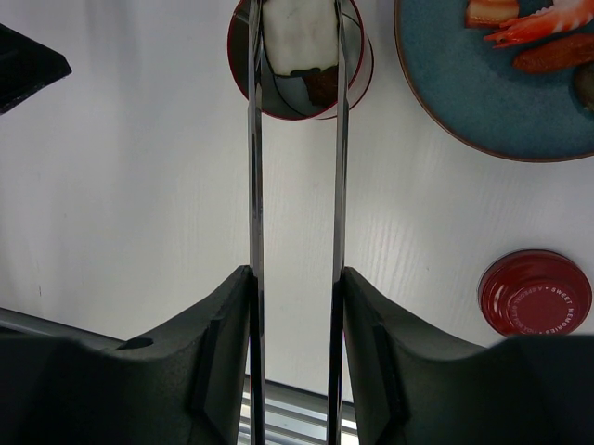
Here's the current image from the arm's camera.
Which sits in front relative to the camera, point column 365, row 400 or point column 405, row 348? -> point column 405, row 348
I want the depth gap: how far behind point column 411, row 109 is point column 217, row 154? (in m) -> 0.053
Based on this photo, what's the distance between point column 405, row 348 and point column 365, row 400? (in m) -> 0.037
How much is the distance from point column 221, row 341 to point column 286, row 390? (in m) -> 0.367
How far away from the viewer does point column 286, row 390 sit? (in m) -> 0.416
Estimate the distance between the camera and point column 437, row 85. (in m) -> 0.269
what depth is point column 221, row 341 at
(in m) -> 0.087
